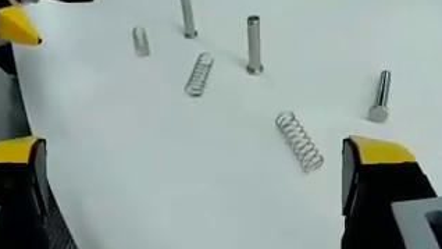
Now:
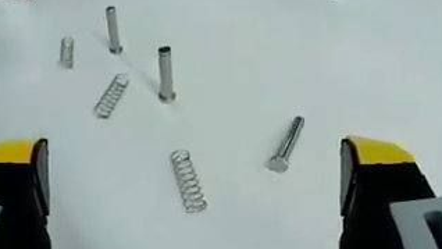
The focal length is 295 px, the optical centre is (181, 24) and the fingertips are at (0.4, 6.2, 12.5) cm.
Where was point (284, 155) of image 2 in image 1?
[381, 103]
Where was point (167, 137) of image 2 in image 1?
[264, 104]
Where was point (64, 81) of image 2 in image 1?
[144, 68]
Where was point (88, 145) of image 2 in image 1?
[182, 123]
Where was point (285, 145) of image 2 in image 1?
[380, 95]
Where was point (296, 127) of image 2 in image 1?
[384, 80]
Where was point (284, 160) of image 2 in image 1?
[384, 108]
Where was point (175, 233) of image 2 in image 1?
[291, 193]
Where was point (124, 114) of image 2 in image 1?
[215, 90]
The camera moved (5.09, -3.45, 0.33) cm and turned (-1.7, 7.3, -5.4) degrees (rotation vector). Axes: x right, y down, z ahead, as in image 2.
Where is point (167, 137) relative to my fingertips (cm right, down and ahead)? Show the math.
Match in image 1: (264, 104)
Lens distortion: too large to triangulate
Depth by eye ≈ 25.9 cm
Right of the camera ≈ -1.3 cm
Down from the camera ≈ 10.4 cm
From the fingertips = (right, down, depth) − fingertips = (-1.3, 10.4, 25.9) − (0.4, 6.2, 12.5) = (-1.7, 4.2, 13.4) cm
Would the fingertips close on that exact spot? no
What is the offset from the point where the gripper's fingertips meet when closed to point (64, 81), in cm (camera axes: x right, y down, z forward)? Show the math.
Match in image 1: (144, 68)
Lens distortion: too large to triangulate
Depth by eye ≈ 33.0 cm
Right of the camera ≈ -14.1 cm
Down from the camera ≈ 6.8 cm
From the fingertips = (right, down, depth) − fingertips = (-14.1, 6.8, 33.0) − (0.4, 6.2, 12.5) = (-14.5, 0.6, 20.5) cm
Would the fingertips close on that exact spot? no
